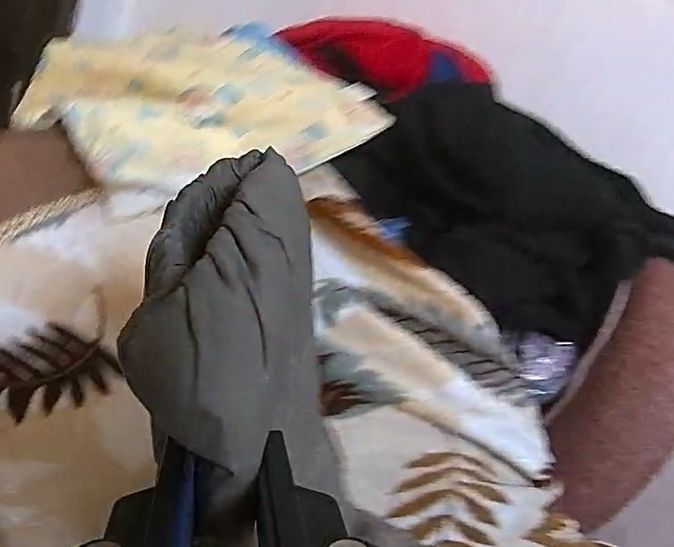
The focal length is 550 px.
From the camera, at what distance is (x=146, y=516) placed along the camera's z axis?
0.081 m

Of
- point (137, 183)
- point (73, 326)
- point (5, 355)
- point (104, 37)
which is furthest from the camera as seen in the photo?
point (104, 37)

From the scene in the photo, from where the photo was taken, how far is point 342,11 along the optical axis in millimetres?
674

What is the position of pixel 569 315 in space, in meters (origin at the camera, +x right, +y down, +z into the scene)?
(0.232, 0.038, 0.508)

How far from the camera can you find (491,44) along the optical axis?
2.047ft

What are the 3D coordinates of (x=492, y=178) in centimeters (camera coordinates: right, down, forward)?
(15.7, -9.4, 52.4)

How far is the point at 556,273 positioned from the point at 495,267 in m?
0.075

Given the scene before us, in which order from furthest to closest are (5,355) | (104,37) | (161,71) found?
(104,37)
(161,71)
(5,355)

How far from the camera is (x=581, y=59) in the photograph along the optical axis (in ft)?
1.931

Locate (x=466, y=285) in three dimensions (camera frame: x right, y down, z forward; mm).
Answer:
(116, 9, 478)

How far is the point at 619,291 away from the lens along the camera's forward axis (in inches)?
19.76

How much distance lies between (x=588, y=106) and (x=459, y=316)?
357mm

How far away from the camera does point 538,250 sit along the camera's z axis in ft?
1.704

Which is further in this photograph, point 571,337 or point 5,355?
point 571,337

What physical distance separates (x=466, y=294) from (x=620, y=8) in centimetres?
41.7

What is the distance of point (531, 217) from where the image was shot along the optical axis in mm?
524

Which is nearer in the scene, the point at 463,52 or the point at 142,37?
the point at 142,37

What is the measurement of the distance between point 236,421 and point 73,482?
0.651ft

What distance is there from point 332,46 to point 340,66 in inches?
1.28

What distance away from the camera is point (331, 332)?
0.395 m

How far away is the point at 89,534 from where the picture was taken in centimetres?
23.5

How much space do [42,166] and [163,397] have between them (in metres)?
0.365
